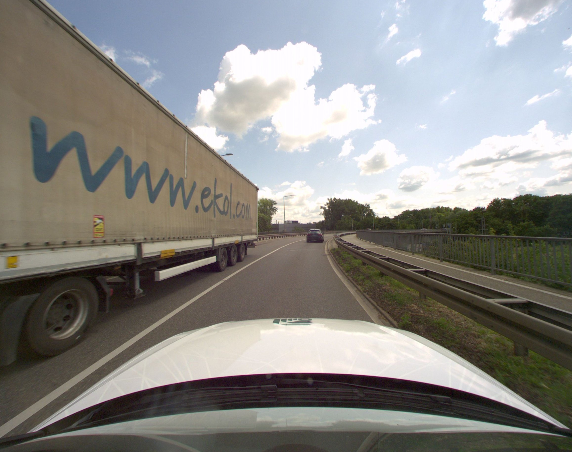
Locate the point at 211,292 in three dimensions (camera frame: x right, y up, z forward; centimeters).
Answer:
(-189, -166, 609)

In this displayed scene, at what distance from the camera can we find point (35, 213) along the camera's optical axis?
2.67m

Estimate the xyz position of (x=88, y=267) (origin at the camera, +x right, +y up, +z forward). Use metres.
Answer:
(-2.68, -0.56, 3.29)

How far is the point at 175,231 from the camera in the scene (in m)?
5.43

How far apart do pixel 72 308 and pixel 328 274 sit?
21.7 feet

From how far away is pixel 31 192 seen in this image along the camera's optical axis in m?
2.65

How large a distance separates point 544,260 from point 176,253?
8502mm

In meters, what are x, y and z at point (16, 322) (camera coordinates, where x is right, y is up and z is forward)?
(-2.71, -0.97, 2.46)

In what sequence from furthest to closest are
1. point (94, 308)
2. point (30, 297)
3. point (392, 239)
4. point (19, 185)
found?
point (392, 239) > point (94, 308) > point (30, 297) > point (19, 185)

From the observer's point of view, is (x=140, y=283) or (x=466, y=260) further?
(x=466, y=260)

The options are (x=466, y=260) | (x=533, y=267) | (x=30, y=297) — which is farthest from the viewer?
(x=466, y=260)

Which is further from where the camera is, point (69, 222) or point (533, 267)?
point (533, 267)

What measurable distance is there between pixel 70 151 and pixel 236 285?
4.75 meters

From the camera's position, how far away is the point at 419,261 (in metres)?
8.63

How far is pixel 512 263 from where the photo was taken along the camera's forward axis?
559cm

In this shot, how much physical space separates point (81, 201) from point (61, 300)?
1.25 meters

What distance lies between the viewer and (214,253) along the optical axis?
27.4 ft

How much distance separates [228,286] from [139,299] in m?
2.61

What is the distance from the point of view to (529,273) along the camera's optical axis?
514cm

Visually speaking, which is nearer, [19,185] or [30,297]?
[19,185]

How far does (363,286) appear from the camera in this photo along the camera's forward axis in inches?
241

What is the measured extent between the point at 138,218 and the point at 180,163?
2.01 metres

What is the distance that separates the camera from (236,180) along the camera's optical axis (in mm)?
10369
